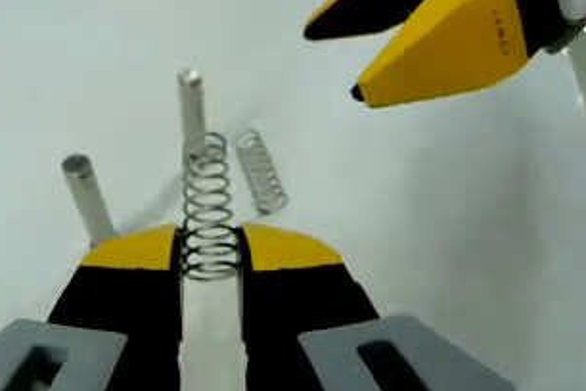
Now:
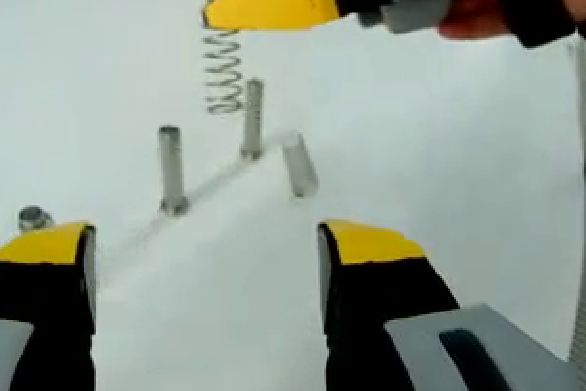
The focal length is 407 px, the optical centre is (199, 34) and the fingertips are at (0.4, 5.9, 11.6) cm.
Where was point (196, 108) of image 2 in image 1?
[130, 111]
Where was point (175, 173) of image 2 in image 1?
[97, 210]
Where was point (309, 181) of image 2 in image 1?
[274, 192]
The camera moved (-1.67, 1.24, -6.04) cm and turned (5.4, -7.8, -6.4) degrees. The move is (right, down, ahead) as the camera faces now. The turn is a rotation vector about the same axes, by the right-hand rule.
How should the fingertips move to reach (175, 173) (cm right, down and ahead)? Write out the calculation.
In image 1: (97, 210)
Lens distortion: too large to triangulate
Depth ≈ 21.3 cm
Right of the camera ≈ -1.3 cm
Down from the camera ≈ 7.6 cm
From the fingertips = (right, down, depth) - fingertips = (-1.3, 7.6, 21.3) - (0.4, 5.9, 11.6) = (-1.7, 1.7, 9.7) cm
Between the fingers? no
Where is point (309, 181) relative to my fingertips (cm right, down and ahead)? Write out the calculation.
In image 1: (274, 192)
Lens distortion: significant, but it mostly cancels in the depth
With the camera's turn undone = (274, 192) rotated by (-5.4, 7.8, 6.4) degrees = (316, 256)
Parallax in y = 256 - 181 = 75 px
Pixels from centre = 256 - 34 = 222 px
Depth = (focal length * move down - pixels from centre * move ahead) / parallax = (407 * 1.24 - 222 * (-6.04)) / 75 = (504.68 - (-1340.88)) / 75 = 1845.56 / 75 = 24.6 cm
Right of the camera ≈ 7.1 cm
Down from the camera ≈ 9.5 cm
From the fingertips = (right, down, depth) - fingertips = (7.1, 9.5, 24.6) - (0.4, 5.9, 11.6) = (6.7, 3.6, 13.0) cm
Between the fingers? no
